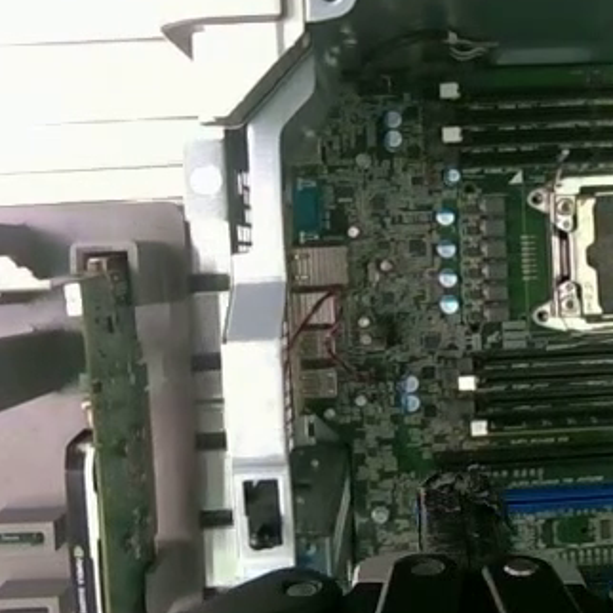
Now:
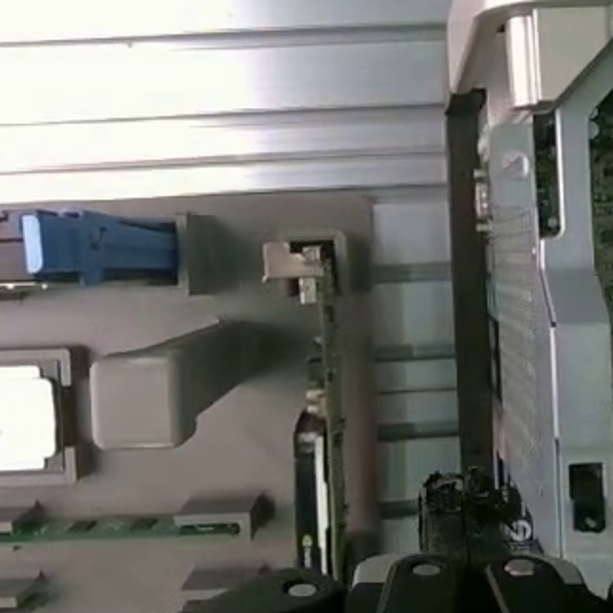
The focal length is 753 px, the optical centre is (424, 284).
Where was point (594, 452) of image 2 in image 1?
[268, 468]
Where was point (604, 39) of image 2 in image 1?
[276, 54]
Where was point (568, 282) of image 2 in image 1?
[253, 298]
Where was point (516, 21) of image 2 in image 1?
[196, 37]
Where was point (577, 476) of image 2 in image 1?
[252, 493]
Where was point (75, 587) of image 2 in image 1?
out of view
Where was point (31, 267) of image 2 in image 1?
out of view
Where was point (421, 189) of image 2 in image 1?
hidden
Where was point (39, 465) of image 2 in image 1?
out of view
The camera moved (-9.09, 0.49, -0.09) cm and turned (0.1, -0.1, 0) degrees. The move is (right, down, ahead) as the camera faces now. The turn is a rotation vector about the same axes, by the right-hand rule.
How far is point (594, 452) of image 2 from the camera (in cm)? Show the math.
Same point in image 1: (268, 468)
Lens distortion: small
With the camera's turn undone = (268, 468) rotated by (-0.1, 0.1, 0) degrees = (269, 469)
Disparity in x = 269 − 594 = -325 px
Pixels from centre = 269 − 424 = -155 px
Depth = (focal length × move right − pixels from centre × move ahead) ÷ disparity = (753 × (-9.09) − (-155) × (-0.09)) ÷ (-325) = (-6844.77 − 13.95) ÷ (-325) = -6858.72 ÷ (-325) = 21.1 cm
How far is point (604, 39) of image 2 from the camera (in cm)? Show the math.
Same point in image 1: (276, 54)
Lens distortion: small
With the camera's turn undone = (276, 54) rotated by (-0.1, 0.1, 0) degrees = (277, 56)
Disparity in x = 277 − 604 = -327 px
Pixels from centre = 277 − 424 = -147 px
Depth = (focal length × move right − pixels from centre × move ahead) ÷ disparity = (753 × (-9.09) − (-147) × (-0.09)) ÷ (-327) = (-6844.77 − 13.23) ÷ (-327) = -6858 ÷ (-327) = 21.0 cm
